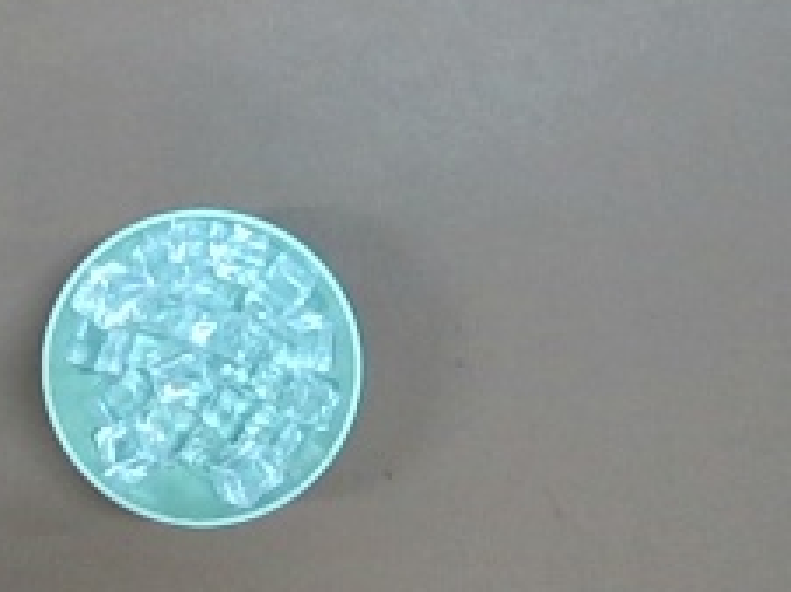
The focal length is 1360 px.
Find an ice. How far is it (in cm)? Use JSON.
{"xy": [208, 366], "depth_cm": 59.4}
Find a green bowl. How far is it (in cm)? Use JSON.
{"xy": [64, 422], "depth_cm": 57.8}
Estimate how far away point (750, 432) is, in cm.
62.9
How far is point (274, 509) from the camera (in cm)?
62.4
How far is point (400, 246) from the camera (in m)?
0.621
